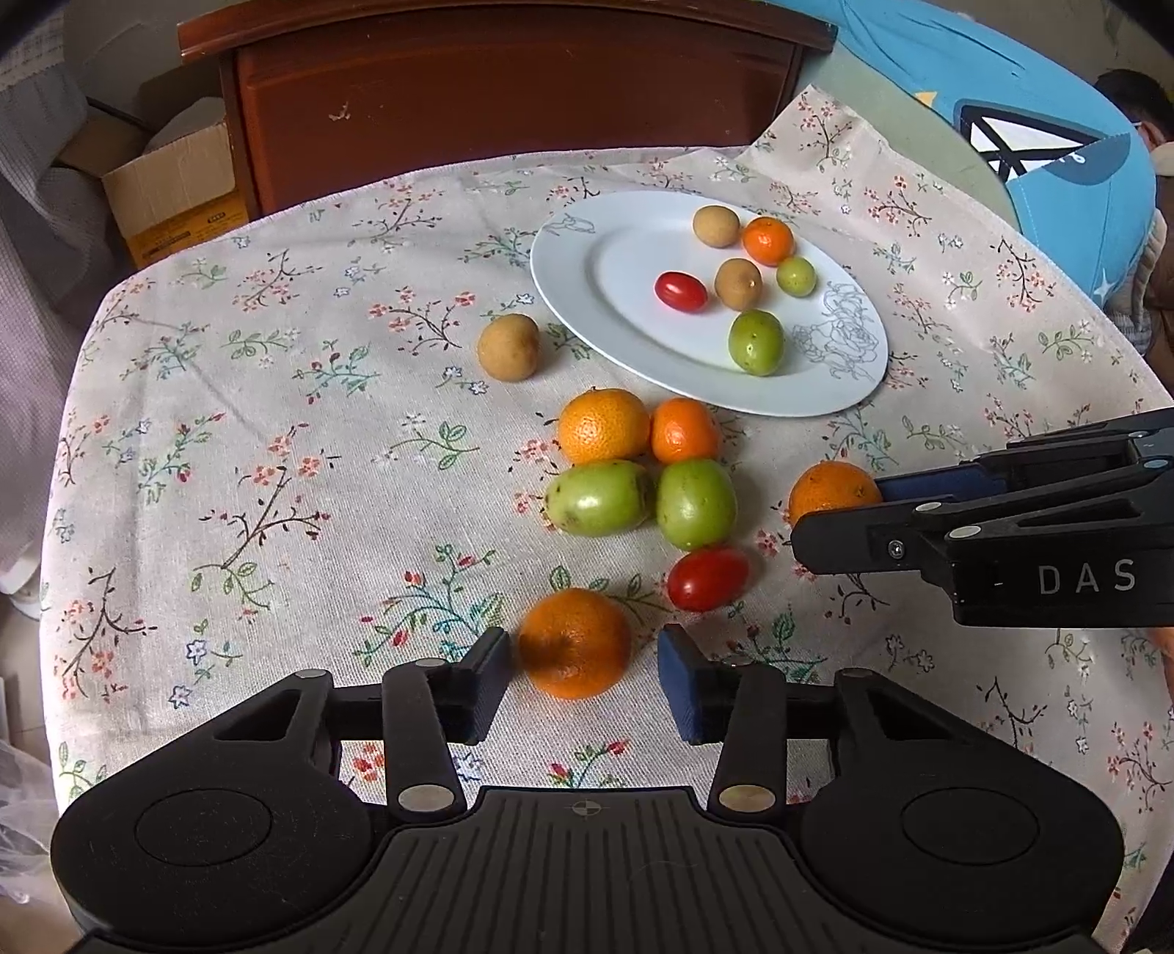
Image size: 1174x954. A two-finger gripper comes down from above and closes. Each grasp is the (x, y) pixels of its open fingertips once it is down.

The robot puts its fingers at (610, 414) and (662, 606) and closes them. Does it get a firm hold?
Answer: No

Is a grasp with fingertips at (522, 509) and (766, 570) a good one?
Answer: Yes

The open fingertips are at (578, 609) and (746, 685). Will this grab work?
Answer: No

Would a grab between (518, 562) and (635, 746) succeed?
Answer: Yes

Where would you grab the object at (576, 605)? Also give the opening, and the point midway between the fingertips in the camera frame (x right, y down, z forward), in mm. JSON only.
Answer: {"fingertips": [[488, 625], [657, 674]], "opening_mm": 55, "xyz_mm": [-5, 44, 164]}

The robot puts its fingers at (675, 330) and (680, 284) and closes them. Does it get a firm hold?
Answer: Yes

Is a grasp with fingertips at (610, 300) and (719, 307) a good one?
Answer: No

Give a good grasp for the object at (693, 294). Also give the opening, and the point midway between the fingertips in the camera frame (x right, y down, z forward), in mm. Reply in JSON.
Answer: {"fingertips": [[634, 283], [719, 329]], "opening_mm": 53, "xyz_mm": [45, -104, 268]}

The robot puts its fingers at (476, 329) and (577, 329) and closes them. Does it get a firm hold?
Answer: No

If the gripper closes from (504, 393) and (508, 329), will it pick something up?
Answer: Yes

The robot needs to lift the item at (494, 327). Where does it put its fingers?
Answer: [[454, 360], [562, 360]]

